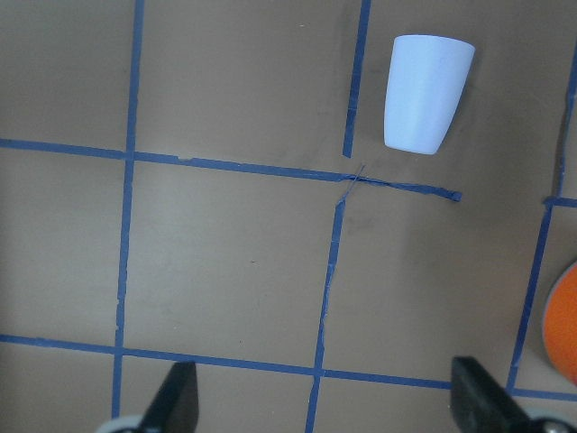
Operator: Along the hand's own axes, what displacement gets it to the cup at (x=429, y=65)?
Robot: right 117 mm, up 176 mm, forward 256 mm
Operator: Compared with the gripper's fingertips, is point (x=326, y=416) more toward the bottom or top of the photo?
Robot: bottom
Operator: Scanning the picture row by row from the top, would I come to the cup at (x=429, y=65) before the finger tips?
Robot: yes
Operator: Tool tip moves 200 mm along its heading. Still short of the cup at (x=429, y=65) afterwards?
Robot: yes
